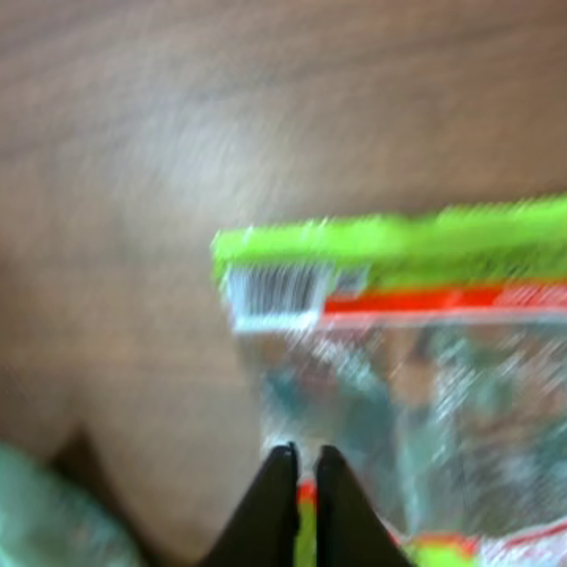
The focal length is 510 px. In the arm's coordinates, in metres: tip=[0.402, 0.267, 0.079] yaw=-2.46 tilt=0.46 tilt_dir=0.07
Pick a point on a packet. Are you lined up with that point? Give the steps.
Packet: at (452, 333)
Where the gripper would land: (401, 346)
Gap right in the picture ≈ 0.017 m
Gap up in the picture ≈ 0.007 m
Picture right, in the arm's axes = (cos(yaw), sin(yaw)) = (cos(-2.46), sin(-2.46)) = (-0.777, -0.630)
Picture up, in the arm's axes = (-sin(yaw), cos(yaw)) = (0.630, -0.777)
Move = gap right × picture right + gap up × picture up = 0.017 × (-0.777, -0.630) + 0.007 × (0.630, -0.777) = (-0.009, -0.016) m
New position = tip + move = (0.402, 0.267) + (-0.009, -0.016) = (0.393, 0.251) m
Length of the move = √((-0.009)² + (-0.016)²) = 0.018 m
Lined up (within 0.02 m)? 0.018 < 0.02, so yes
